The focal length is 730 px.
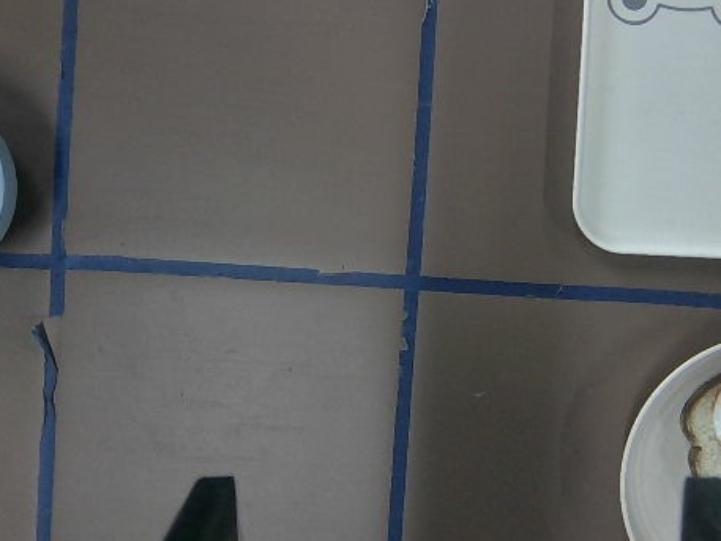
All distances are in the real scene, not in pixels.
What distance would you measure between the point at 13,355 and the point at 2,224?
99 millimetres

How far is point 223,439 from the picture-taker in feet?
1.677

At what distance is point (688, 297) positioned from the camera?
491 millimetres

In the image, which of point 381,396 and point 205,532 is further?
point 381,396

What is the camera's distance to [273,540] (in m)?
0.515

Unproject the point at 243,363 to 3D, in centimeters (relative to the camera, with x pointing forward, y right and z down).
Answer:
(50.7, -7.9, 6.3)

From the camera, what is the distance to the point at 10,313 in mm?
510

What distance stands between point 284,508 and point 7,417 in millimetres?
199

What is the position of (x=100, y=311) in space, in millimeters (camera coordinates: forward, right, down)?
(508, -176, 27)

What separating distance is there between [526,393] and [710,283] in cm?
14.8

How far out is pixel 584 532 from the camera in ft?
1.664

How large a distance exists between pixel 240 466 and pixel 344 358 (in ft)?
0.336

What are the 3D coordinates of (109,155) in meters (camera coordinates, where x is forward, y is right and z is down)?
(0.499, -0.169, -0.078)

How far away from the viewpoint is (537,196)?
48.9cm

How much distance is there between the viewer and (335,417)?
507 millimetres

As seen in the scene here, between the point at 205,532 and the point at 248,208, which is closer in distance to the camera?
the point at 205,532

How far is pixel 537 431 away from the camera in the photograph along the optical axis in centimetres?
50.3

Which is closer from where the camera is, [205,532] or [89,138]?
[205,532]

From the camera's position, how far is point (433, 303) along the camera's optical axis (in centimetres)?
49.8

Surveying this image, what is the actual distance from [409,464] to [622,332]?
17.2 cm

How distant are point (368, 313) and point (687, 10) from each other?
298 millimetres
